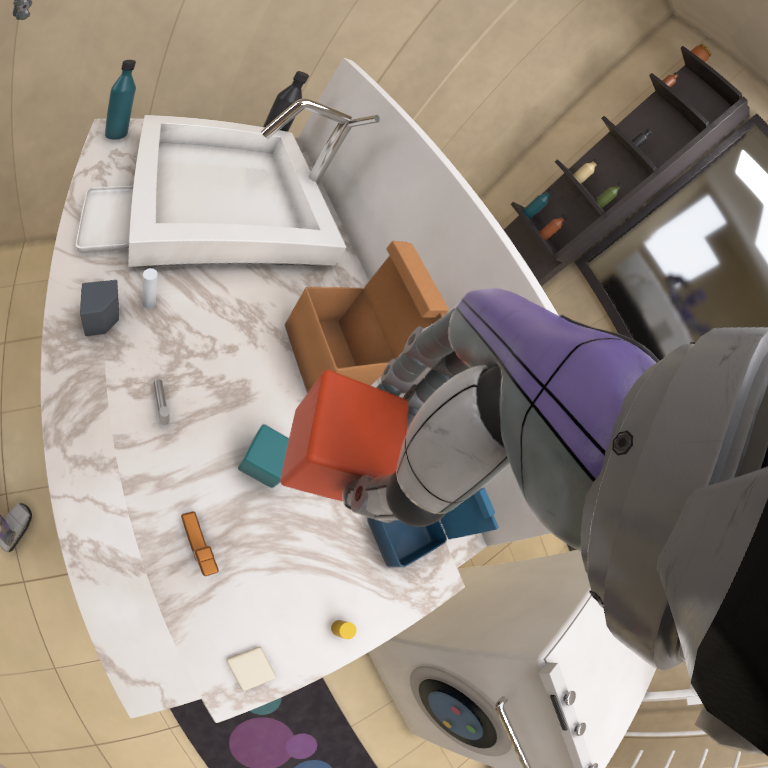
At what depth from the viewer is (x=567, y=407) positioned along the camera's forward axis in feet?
0.203

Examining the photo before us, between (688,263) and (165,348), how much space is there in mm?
2091

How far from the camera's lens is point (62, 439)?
290mm

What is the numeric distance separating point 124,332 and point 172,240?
5.59 inches

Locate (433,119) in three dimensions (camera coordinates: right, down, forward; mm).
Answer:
(255, -1363, 1505)

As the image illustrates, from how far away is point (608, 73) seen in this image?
1295mm

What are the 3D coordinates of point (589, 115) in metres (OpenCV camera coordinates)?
(1.236, -1.615, 1.498)

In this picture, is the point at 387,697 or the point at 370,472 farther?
the point at 387,697

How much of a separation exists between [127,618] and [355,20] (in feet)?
5.786

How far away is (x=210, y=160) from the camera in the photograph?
1.948 feet

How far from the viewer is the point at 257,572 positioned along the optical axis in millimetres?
354

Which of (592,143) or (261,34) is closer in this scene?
(261,34)

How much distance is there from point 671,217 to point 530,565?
1.792m

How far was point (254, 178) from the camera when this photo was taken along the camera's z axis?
0.636m

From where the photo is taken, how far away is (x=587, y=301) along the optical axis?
182.2 centimetres

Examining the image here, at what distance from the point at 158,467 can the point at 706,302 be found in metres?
2.119

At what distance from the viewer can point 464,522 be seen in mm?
441

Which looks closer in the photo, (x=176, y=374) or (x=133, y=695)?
(x=133, y=695)

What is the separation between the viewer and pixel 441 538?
1.559 ft

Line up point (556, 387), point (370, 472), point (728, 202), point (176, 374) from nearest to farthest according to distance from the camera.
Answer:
point (556, 387)
point (370, 472)
point (176, 374)
point (728, 202)

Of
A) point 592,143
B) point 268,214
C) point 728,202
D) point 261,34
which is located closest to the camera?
point 268,214

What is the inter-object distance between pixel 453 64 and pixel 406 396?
71.65 inches

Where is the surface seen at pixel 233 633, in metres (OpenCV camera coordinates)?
(-0.164, 0.272, 0.304)
